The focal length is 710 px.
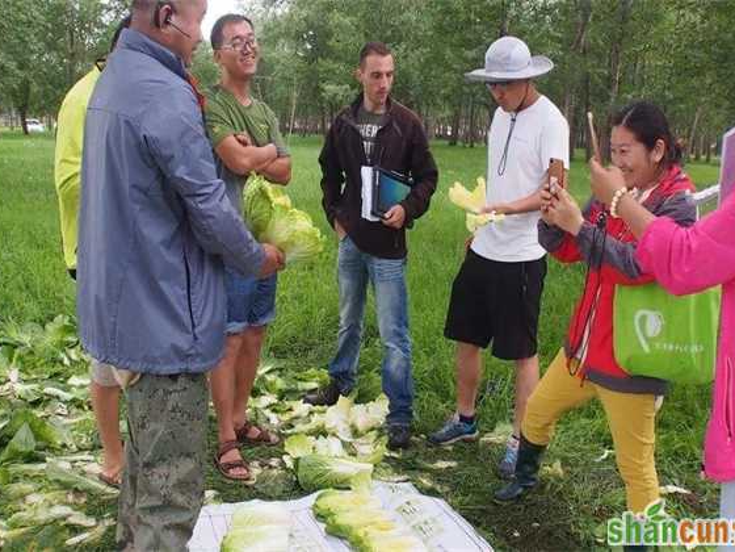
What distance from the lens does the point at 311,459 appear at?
3.74 m

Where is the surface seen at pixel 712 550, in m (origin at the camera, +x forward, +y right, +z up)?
(3.14, 1.49, -1.19)

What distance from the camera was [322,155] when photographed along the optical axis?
460cm

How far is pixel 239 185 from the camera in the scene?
138 inches

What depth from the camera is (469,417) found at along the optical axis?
4.36m

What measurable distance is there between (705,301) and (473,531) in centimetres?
145

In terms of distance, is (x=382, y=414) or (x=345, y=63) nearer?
(x=382, y=414)

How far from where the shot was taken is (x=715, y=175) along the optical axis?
30.9m

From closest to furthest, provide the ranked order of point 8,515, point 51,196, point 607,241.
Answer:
point 607,241 < point 8,515 < point 51,196

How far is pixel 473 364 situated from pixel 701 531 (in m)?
1.71

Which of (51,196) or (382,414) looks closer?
(382,414)

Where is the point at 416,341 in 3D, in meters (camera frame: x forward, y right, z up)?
(5.62, 0.39, -0.51)

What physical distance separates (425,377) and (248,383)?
1.48m

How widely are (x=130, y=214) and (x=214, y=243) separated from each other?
0.94 ft

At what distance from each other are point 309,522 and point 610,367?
1534 mm

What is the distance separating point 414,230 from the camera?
9837 millimetres

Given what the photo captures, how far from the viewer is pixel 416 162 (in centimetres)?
435

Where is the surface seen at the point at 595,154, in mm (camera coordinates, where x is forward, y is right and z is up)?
(2670, 843, 450)

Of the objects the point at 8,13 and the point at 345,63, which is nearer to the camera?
the point at 8,13

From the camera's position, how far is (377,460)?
13.0 ft

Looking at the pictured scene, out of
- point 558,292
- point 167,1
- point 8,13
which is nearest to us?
point 167,1

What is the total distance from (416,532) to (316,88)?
4639 centimetres

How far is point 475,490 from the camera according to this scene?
3817 mm
